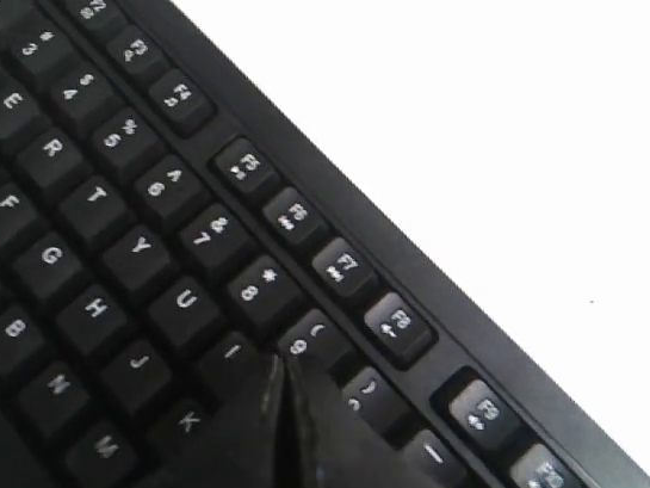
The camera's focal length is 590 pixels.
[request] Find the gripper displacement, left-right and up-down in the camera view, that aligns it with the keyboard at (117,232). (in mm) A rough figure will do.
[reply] Move 44mm left and 26mm up to align with the keyboard.
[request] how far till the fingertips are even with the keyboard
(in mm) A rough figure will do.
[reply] 51mm in the pointing direction.
